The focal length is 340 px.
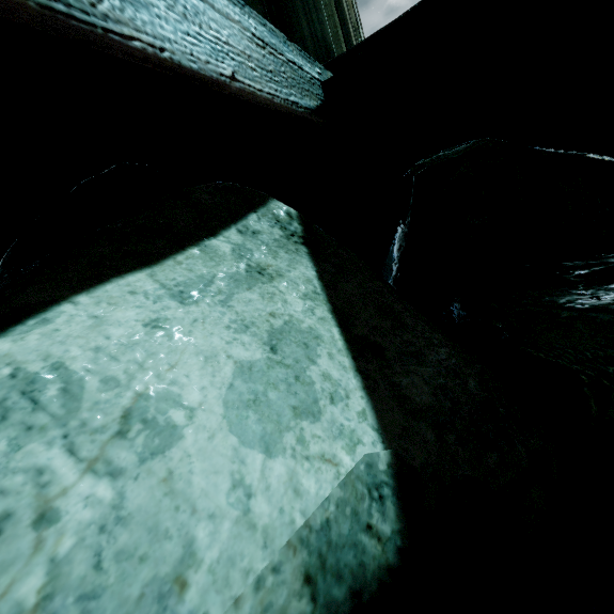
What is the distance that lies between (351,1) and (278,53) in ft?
24.7

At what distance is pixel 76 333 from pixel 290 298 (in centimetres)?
82

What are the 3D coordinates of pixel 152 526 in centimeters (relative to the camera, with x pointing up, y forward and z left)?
(-42, 66, 30)

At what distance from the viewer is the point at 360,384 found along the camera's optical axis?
4.12ft

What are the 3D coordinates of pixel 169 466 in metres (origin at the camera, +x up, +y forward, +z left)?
(-0.35, 0.76, 0.30)

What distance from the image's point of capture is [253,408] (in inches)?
38.4

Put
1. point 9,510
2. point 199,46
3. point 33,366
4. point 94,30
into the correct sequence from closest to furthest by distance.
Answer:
point 9,510 < point 33,366 < point 94,30 < point 199,46

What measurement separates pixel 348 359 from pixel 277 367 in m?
0.33

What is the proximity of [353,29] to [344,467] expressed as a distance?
379 inches

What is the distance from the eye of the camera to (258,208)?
2.11m

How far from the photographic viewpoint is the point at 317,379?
46.7 inches

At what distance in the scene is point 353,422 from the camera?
1.11 metres

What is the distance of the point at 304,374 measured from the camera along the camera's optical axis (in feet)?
3.87

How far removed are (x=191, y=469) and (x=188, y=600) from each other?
22 cm

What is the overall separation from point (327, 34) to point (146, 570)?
5.19 metres

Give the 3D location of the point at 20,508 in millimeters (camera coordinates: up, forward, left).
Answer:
(-359, 616, 510)

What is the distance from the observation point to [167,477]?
0.74 m

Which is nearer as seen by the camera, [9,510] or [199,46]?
[9,510]

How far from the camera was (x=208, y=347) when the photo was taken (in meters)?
1.10

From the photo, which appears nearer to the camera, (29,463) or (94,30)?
(29,463)

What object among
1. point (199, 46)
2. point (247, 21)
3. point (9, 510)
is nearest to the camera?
point (9, 510)

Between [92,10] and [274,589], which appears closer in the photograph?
[274,589]

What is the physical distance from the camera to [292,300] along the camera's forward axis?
1522 mm
